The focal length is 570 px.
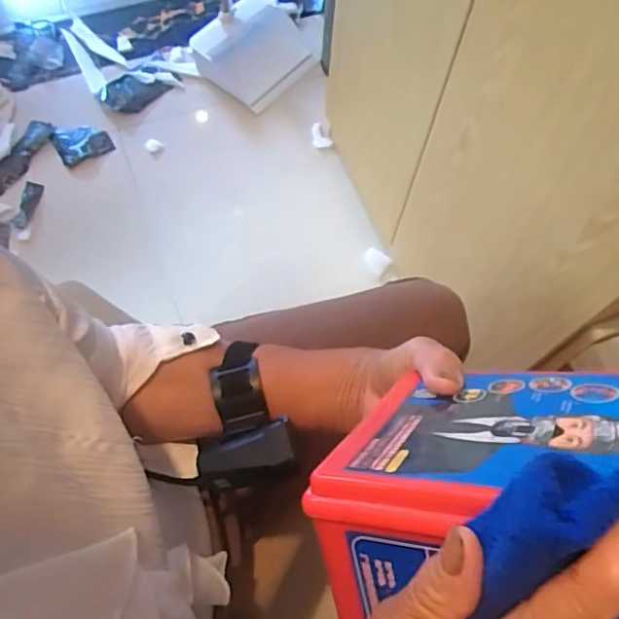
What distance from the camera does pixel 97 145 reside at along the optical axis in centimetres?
128.3

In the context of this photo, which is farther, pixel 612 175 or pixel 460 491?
pixel 612 175

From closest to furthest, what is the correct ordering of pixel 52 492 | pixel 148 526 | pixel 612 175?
pixel 52 492 < pixel 148 526 < pixel 612 175

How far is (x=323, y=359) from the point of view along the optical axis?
0.43 metres

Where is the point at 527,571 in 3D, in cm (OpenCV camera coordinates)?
(7.1, 8.5, 18.7)

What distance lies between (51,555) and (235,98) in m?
1.28

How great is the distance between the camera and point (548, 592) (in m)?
0.18

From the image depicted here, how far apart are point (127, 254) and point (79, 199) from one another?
6.38 inches

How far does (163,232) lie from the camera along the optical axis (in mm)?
1272

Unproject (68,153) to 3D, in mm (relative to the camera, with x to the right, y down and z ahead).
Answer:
(-534, -346, 1271)

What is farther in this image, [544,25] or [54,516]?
[544,25]

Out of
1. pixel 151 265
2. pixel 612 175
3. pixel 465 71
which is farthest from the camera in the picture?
pixel 151 265

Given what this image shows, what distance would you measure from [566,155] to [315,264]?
2.212 feet

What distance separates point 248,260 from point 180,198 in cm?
21.2

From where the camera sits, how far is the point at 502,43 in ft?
2.13

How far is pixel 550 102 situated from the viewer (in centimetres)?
61.3

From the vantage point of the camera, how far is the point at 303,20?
150.7 cm

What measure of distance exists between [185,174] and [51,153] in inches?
11.66

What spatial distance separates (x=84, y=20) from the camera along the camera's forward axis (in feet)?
4.87

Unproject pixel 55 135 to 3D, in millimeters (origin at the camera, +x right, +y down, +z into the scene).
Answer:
(-567, -388, 1282)

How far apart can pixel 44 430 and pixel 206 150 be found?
114.4 centimetres

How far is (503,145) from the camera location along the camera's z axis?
713 millimetres

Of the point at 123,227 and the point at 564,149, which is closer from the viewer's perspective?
the point at 564,149
